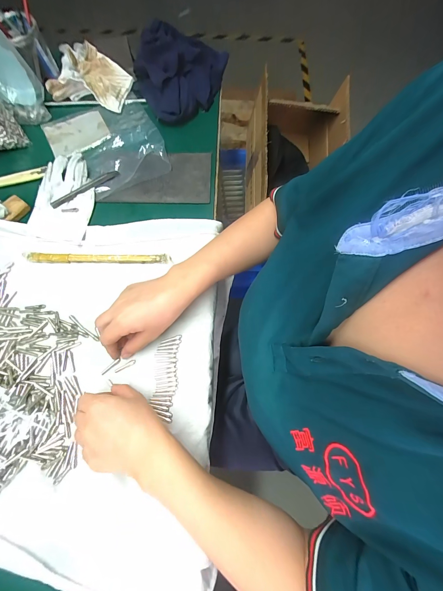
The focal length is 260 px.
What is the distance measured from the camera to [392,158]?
0.189 meters

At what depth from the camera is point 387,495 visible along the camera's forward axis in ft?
0.542

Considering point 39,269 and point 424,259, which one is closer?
point 424,259

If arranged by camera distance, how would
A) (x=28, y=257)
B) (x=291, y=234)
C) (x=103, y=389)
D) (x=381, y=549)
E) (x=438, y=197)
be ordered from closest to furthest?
(x=438, y=197)
(x=381, y=549)
(x=291, y=234)
(x=103, y=389)
(x=28, y=257)

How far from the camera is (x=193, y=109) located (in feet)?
1.659

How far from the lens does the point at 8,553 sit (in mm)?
279

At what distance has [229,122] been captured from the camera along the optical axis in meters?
1.356

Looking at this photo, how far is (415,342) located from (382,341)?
1.8 cm

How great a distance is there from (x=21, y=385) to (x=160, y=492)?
0.235 m

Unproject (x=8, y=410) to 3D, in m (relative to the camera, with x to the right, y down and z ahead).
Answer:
(-0.259, 0.140, 0.314)

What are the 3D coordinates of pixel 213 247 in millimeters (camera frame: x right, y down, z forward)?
(-11, -66, 353)

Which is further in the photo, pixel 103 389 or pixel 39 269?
pixel 39 269

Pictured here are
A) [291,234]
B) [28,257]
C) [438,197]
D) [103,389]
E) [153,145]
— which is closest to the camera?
[438,197]

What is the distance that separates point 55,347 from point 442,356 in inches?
16.49

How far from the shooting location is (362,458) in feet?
0.589

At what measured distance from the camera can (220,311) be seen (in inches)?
18.77

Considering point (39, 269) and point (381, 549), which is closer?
point (381, 549)

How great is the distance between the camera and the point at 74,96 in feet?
1.699

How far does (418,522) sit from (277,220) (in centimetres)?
30.8

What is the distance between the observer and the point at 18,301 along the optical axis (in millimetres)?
386

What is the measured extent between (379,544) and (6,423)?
0.387 metres

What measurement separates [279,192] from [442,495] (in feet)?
1.071

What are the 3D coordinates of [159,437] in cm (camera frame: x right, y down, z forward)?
(-6.2, 14.2, 25.7)
